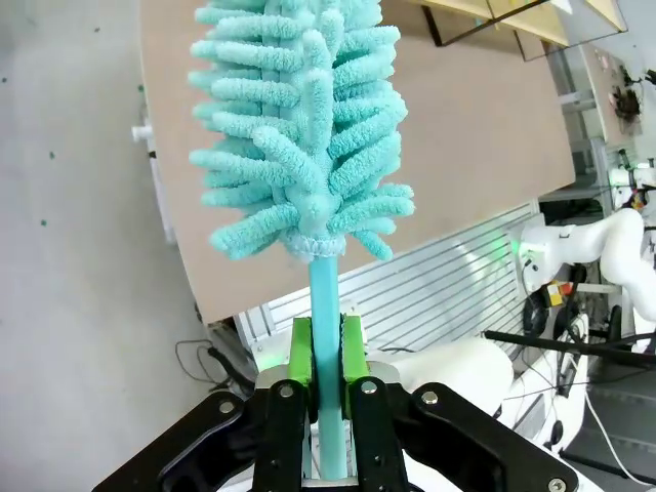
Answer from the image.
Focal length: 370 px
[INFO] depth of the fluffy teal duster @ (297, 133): 10.5 cm
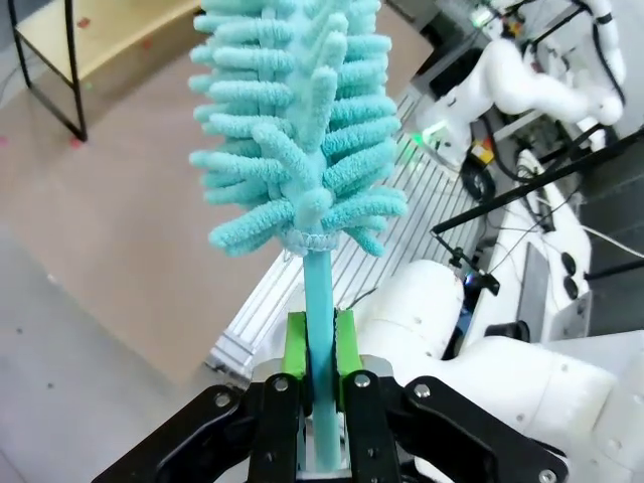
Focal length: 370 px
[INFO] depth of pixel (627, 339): 46.2 cm
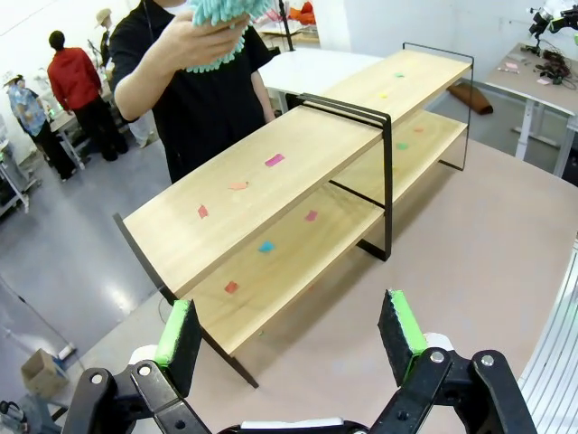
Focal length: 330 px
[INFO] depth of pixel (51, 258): 240.8 cm
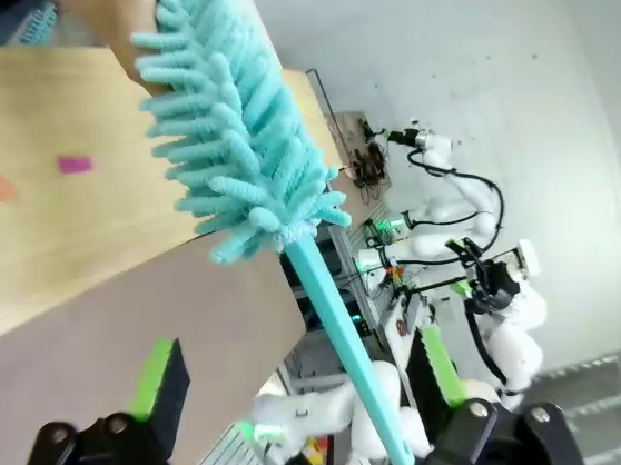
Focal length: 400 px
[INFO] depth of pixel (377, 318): 209.1 cm
